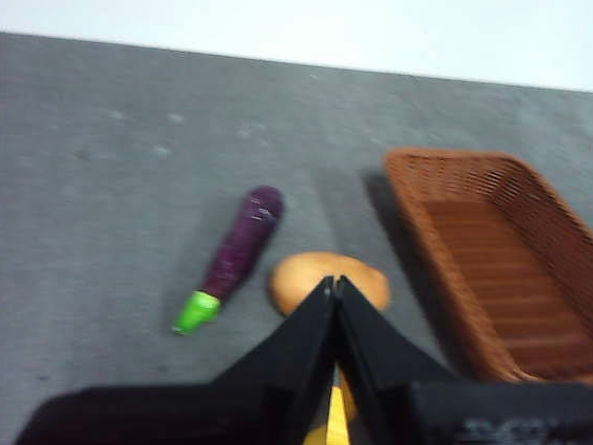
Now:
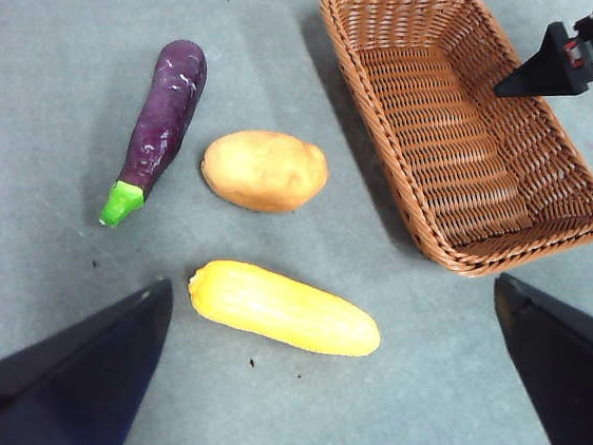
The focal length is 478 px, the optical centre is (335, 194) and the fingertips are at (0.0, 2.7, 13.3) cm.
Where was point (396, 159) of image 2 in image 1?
[458, 283]
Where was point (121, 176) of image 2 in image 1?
[200, 287]
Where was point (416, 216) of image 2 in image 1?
[480, 337]
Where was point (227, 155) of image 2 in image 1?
[297, 267]
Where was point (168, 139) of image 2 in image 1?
[246, 259]
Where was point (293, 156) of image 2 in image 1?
[357, 274]
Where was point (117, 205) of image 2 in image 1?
[193, 313]
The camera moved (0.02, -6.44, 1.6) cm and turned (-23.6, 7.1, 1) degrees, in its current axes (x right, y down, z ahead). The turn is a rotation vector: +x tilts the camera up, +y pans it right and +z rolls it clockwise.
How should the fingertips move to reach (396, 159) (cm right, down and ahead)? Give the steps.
Same point in image 1: (458, 283)
Lens distortion: small
With the camera's turn undone = (458, 283) rotated by (23.6, -7.1, -1) degrees = (396, 82)
Disparity in y = 82 − 159 = -77 px
Pixels from centre = 82 − 194 = -112 px
Depth = (focal length × move down − pixels from centre × move ahead) / disparity = (478 × (-6.44) − (-112) × 1.6) / (-77) = (-3078.32 − (-179.2)) / (-77) = -2899.12 / (-77) = 37.7 cm
Right of the camera = (x − centre x) × depth / focal length = (396 − 335) × 37.7 / 478 = 4.8 cm
Down from the camera = (y − centre y) × depth / focal length = (159 − 194) × 37.7 / 478 = -2.8 cm
From the fingertips = (right, down, depth) − fingertips = (4.8, -2.8, 37.7) − (0.0, 2.7, 13.3) = (4.8, -5.5, 24.4) cm
Would closing now pinch that exact spot? no
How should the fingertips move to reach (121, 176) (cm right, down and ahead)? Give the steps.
Same point in image 1: (200, 287)
Lens distortion: small
With the camera's turn undone = (200, 287) rotated by (23.6, -7.1, -1) degrees = (132, 90)
Disparity in y = 90 − 176 = -86 px
Pixels from centre = 90 − 194 = -104 px
Depth = (focal length × move down − pixels from centre × move ahead) / disparity = (478 × (-6.44) − (-104) × 1.6) / (-86) = (-3078.32 − (-166.4)) / (-86) = -2911.92 / (-86) = 33.9 cm
Right of the camera = (x − centre x) × depth / focal length = (121 − 335) × 33.9 / 478 = -15.2 cm
Down from the camera = (y − centre y) × depth / focal length = (176 − 194) × 33.9 / 478 = -1.3 cm
From the fingertips = (right, down, depth) − fingertips = (-15.2, -1.3, 33.9) − (0.0, 2.7, 13.3) = (-15.2, -4.0, 20.6) cm
Would closing now pinch that exact spot? no
